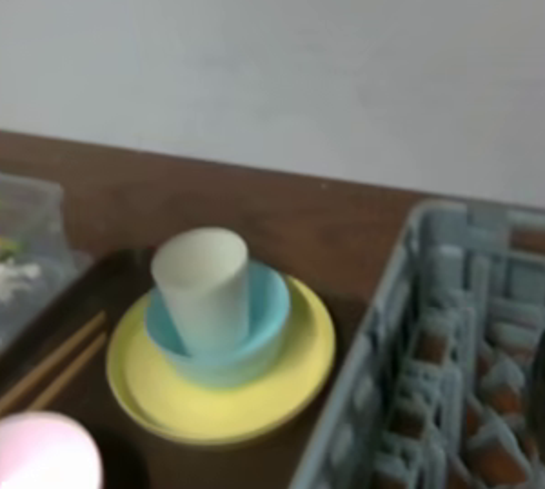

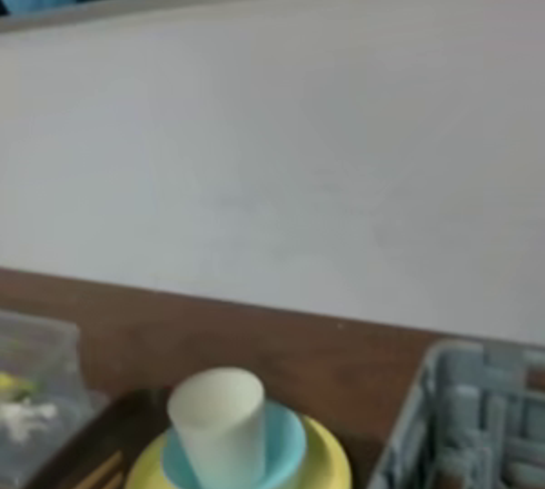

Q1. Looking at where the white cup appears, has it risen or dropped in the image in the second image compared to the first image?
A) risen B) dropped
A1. B

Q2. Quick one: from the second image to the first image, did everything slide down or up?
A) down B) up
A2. B

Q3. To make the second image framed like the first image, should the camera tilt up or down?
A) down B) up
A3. A

